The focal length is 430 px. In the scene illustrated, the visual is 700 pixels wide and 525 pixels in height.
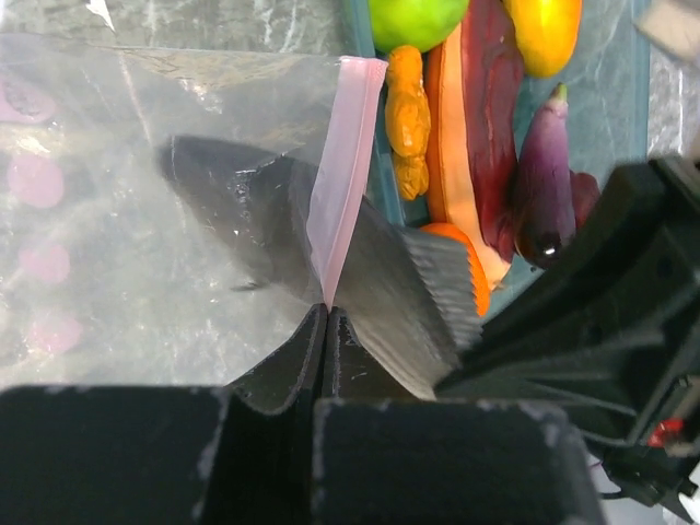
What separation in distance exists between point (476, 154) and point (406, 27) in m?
0.112

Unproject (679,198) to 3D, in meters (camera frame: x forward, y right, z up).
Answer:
(0.134, 0.105, 0.021)

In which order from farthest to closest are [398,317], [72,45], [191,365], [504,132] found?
[504,132]
[191,365]
[72,45]
[398,317]

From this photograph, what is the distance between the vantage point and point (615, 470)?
0.431 m

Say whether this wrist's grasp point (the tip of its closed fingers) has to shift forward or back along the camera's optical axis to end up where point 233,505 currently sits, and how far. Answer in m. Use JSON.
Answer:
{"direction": "back", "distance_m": 0.108}

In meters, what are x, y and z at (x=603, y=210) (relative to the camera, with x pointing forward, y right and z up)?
(0.154, 0.093, 0.020)

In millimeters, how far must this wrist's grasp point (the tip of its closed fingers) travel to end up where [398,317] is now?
44

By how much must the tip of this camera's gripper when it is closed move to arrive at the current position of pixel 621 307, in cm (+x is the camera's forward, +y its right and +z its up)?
(-1.2, 9.4, 0.4)

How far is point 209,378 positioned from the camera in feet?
1.047

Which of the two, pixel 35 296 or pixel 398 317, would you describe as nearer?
pixel 398 317

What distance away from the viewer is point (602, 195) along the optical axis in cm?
15.6

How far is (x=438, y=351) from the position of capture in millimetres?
189

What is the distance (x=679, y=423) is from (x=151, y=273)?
291 mm

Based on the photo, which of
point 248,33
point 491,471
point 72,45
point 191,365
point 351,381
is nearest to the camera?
point 491,471

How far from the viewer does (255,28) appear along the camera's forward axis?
278mm

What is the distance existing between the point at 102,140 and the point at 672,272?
0.941 ft

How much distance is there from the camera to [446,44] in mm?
299

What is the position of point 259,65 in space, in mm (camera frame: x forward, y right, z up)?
(285, -60, 134)

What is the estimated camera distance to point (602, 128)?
44.1cm

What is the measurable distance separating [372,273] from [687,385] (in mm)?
115

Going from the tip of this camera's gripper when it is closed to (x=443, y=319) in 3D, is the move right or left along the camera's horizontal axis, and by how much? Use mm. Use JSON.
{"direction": "right", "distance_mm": 46}

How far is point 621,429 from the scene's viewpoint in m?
0.172

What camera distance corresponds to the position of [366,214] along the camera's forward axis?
0.565ft

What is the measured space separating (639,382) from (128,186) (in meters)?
0.285

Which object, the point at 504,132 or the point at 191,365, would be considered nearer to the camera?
the point at 191,365

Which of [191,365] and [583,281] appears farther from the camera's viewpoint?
[191,365]
